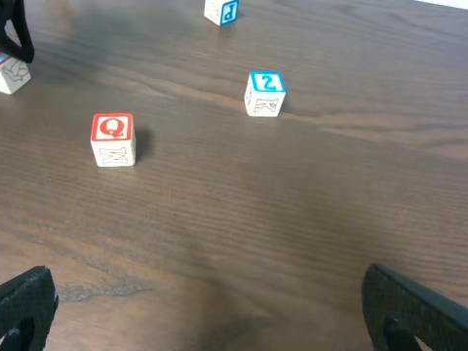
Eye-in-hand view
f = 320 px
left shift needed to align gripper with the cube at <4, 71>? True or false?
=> True
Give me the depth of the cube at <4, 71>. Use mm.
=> ~282mm
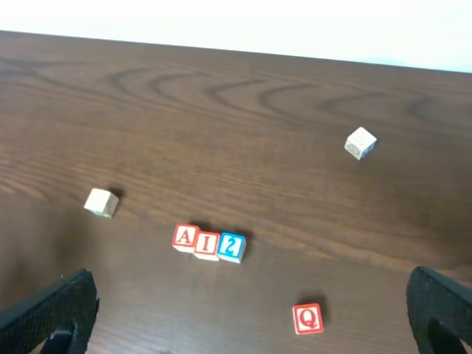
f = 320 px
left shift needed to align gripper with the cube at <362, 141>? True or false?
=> False
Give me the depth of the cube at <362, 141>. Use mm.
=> ~457mm
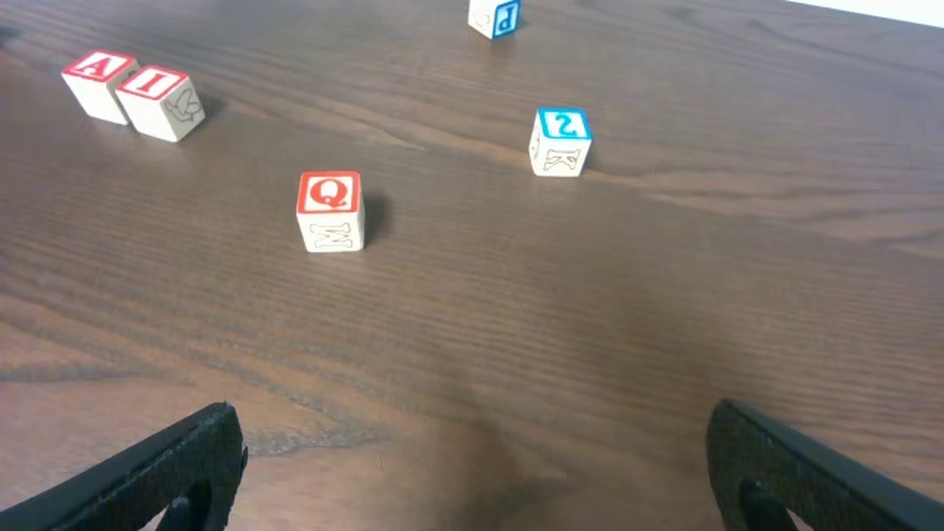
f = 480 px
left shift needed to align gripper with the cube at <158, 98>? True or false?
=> True
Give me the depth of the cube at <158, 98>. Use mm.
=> ~276mm
